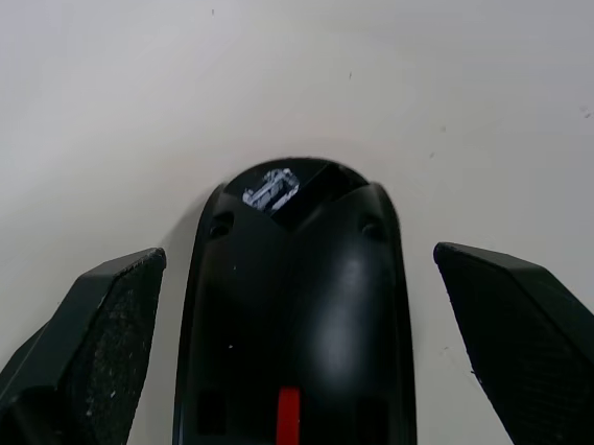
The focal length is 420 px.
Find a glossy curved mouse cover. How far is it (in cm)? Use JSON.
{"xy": [258, 281], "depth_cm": 9.9}
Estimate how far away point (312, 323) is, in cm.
9.3
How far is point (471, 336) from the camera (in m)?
0.086
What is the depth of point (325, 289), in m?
0.097
